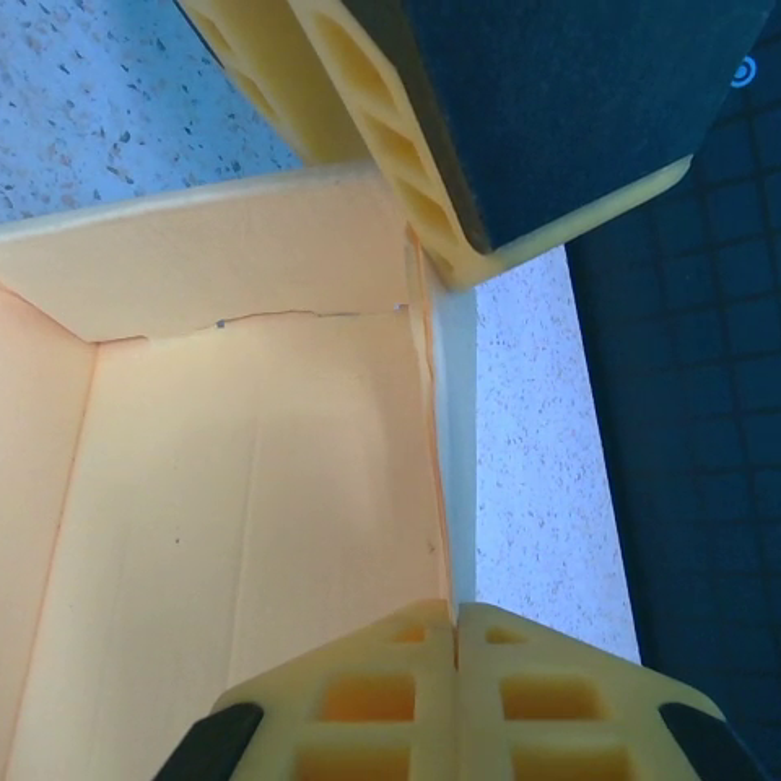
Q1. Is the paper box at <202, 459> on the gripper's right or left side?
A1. left

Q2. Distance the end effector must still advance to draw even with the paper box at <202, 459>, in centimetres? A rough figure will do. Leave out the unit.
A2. 6

